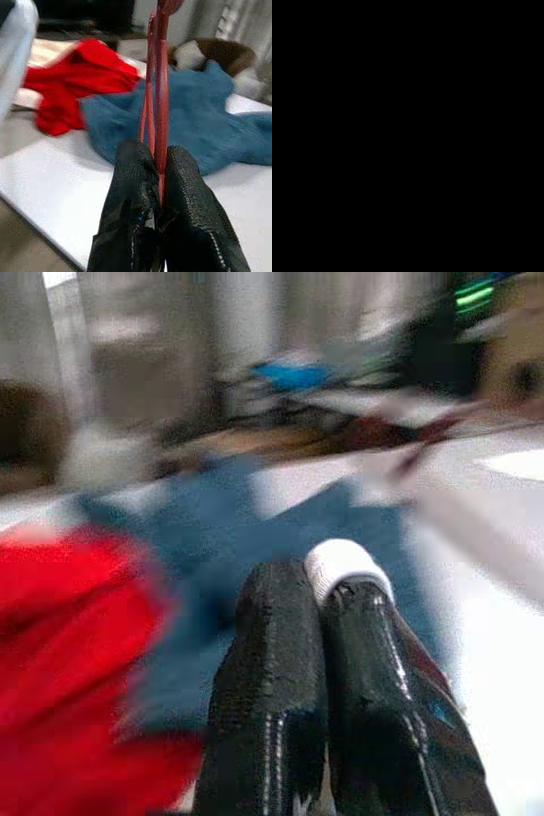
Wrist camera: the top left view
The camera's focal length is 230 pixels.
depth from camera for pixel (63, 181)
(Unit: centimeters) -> 27.2 cm
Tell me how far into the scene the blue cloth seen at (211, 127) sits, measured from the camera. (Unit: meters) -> 0.371 m
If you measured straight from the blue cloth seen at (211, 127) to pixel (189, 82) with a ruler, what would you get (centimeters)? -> 8.8 cm
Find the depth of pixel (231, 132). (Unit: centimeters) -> 36.7 cm
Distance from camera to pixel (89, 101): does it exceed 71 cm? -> nope
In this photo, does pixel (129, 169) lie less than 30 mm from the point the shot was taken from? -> nope
